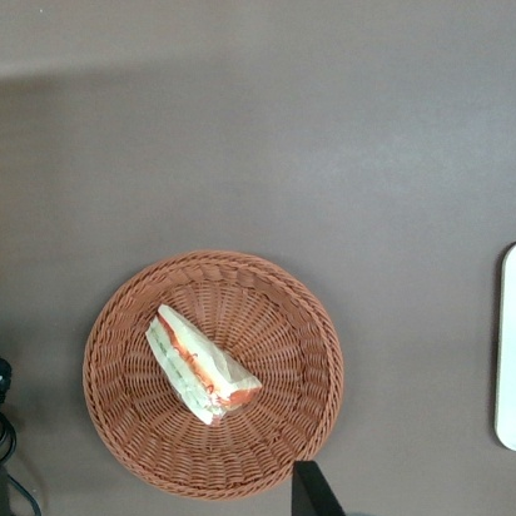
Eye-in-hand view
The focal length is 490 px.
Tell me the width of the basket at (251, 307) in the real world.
29.2cm
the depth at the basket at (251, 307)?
57.4cm
